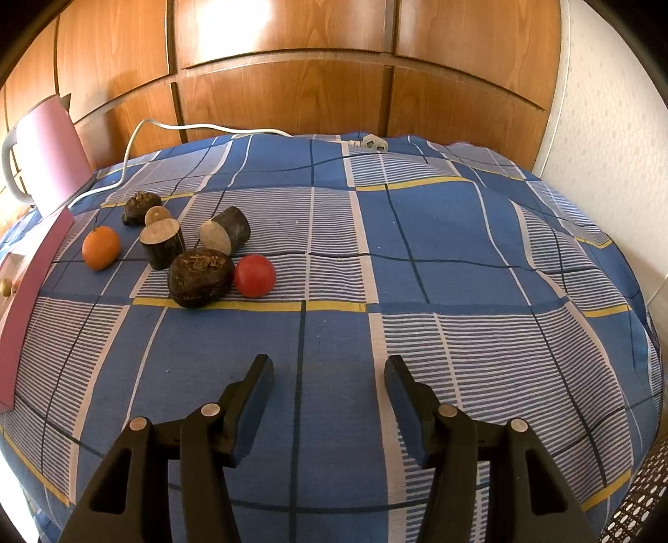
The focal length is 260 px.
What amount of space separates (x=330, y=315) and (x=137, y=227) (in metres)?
0.227

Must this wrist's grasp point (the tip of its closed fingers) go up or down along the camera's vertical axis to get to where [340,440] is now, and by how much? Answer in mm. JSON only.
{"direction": "down", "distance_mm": 29}

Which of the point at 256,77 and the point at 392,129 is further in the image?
the point at 392,129

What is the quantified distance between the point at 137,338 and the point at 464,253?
251mm

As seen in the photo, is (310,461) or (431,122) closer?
(310,461)

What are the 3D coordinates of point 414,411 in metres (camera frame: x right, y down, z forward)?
(0.029, 0.040, 0.075)

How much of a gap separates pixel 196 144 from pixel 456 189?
0.414m

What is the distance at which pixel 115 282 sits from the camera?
6.26 inches

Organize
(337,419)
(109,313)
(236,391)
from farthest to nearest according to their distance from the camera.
(109,313), (337,419), (236,391)

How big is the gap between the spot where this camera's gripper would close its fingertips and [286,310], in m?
0.041

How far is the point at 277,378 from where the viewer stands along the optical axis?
12.1cm

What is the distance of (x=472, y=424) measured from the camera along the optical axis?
65 millimetres

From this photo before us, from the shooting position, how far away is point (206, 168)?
0.296 meters

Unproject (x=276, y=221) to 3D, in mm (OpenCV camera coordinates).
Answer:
(-44, -61, 211)

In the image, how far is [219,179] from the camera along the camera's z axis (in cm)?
26.8

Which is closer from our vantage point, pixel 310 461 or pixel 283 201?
pixel 310 461

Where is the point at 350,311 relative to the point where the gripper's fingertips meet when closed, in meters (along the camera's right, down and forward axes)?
(0.012, -0.025, 0.021)

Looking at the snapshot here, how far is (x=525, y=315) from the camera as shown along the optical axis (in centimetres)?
15.0

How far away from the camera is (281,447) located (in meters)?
0.097

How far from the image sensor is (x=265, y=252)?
18.5 cm

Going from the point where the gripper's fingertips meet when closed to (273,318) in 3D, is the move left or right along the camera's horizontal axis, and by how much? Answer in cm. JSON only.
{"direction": "left", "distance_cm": 3.2}

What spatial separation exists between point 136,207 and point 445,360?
30.2 centimetres

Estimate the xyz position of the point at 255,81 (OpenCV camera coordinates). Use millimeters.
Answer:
(-125, -365, 321)

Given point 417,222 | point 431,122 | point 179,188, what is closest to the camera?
point 417,222

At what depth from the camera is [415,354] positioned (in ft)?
0.430

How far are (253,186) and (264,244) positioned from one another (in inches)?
4.16

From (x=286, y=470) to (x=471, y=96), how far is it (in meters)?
0.585
